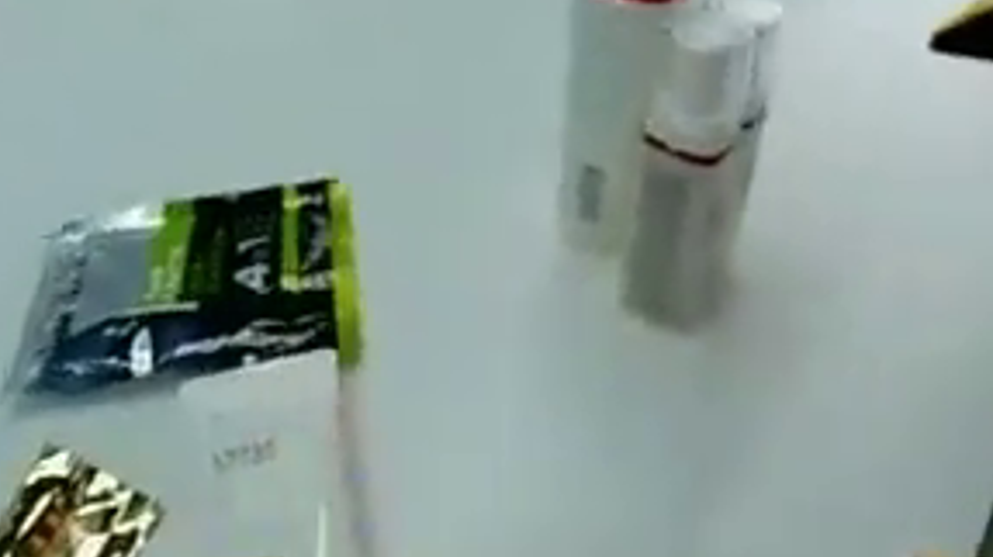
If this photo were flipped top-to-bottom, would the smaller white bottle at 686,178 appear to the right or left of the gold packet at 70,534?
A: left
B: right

B

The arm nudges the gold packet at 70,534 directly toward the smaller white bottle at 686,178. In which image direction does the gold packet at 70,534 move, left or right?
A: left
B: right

B

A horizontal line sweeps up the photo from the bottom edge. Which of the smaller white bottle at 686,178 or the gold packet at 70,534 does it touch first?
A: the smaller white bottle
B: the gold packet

B

